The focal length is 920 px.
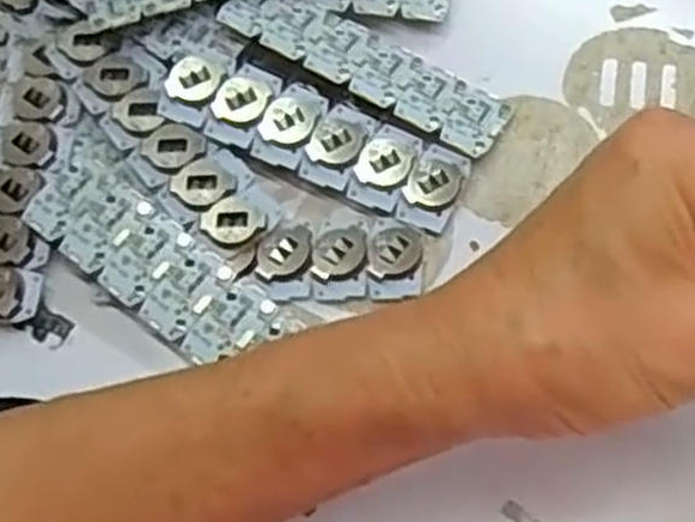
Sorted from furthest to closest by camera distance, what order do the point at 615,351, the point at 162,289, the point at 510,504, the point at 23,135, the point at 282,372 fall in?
the point at 23,135 → the point at 162,289 → the point at 510,504 → the point at 282,372 → the point at 615,351

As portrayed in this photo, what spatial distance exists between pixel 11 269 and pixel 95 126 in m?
0.058

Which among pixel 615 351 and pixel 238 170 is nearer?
pixel 615 351

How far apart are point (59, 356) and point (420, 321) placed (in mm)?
149

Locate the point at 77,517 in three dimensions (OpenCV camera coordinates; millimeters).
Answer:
(-61, 59, 226)

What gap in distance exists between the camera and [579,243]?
0.202 m

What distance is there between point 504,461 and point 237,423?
88mm

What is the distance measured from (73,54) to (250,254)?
0.102 meters

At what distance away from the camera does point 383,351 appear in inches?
8.46

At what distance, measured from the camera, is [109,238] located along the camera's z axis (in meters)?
0.313

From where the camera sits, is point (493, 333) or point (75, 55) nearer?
point (493, 333)

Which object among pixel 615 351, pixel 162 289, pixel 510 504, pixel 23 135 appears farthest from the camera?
pixel 23 135

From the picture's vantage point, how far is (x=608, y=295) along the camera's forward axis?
199 mm

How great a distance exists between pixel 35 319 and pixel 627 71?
222 millimetres

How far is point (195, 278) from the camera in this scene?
0.305 m

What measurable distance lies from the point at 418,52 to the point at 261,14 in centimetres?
5.8

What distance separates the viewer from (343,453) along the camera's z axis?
0.222 meters

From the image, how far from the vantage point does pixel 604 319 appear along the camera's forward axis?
0.199 m

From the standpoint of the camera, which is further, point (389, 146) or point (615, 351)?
point (389, 146)

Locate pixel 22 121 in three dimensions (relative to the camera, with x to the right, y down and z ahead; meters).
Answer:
(-0.112, -0.049, 0.340)

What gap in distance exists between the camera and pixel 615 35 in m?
0.338

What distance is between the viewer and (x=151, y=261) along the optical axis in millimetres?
309

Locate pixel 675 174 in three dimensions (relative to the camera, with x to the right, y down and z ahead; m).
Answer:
(0.073, -0.019, 0.198)
